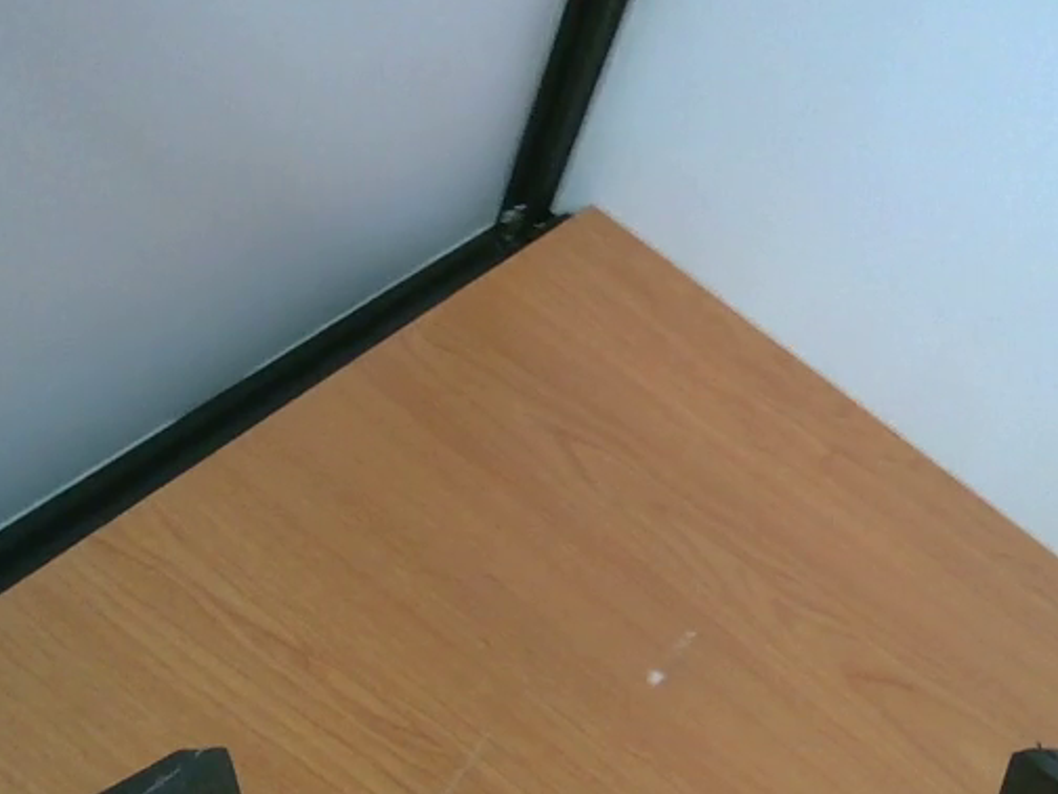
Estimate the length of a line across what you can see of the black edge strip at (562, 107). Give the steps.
Physical span: about 3.4 cm
Endpoints: (536, 98), (585, 116)
Apparent span = sqrt((585 - 536)^2 + (116 - 98)^2) = 52 px
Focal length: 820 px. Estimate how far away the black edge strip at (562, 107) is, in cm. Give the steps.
Depth = focal length * physical span / apparent span = 820 * 3.4 / 52 = 53.6 cm
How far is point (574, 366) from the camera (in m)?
0.495
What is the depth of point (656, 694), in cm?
39.1
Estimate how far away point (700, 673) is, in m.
0.407
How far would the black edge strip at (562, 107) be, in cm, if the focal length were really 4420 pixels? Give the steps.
Depth = focal length * physical span / apparent span = 4420 * 3.4 / 52 = 289.0 cm
